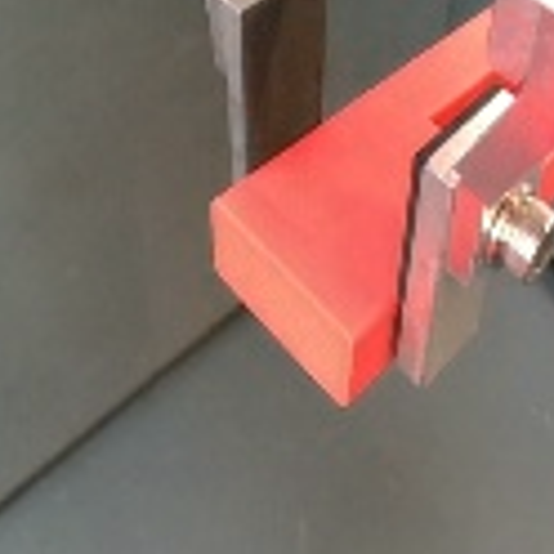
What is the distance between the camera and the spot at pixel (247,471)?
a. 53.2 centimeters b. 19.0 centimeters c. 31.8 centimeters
c
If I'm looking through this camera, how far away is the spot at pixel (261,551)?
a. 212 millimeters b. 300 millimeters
b
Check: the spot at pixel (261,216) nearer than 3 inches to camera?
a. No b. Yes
a
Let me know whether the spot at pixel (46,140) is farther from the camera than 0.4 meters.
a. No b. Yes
a
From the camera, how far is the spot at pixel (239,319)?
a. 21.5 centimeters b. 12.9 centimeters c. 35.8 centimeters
c
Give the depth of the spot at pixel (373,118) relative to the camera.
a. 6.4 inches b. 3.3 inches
a
